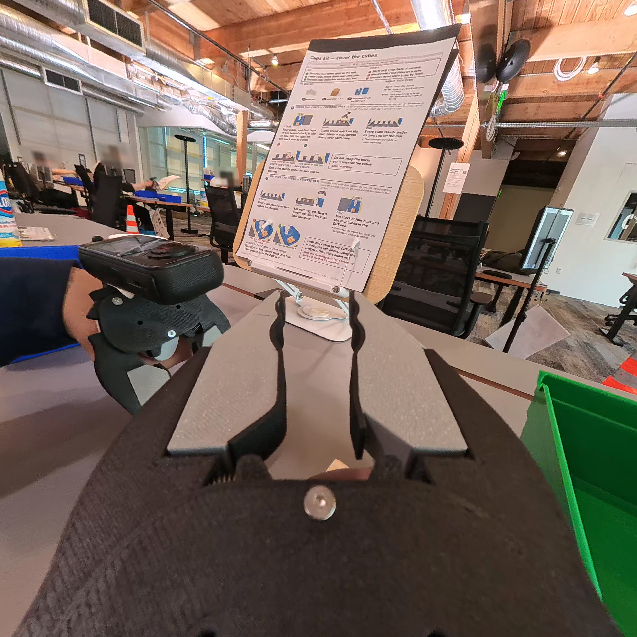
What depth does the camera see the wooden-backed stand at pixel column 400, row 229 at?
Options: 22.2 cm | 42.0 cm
42.0 cm
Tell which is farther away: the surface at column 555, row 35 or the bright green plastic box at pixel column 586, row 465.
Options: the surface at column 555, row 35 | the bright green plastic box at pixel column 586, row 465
the surface at column 555, row 35
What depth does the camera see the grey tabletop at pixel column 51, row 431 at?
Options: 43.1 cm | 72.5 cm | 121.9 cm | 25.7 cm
25.7 cm
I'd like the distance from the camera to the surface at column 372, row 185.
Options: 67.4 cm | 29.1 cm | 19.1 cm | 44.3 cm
44.3 cm
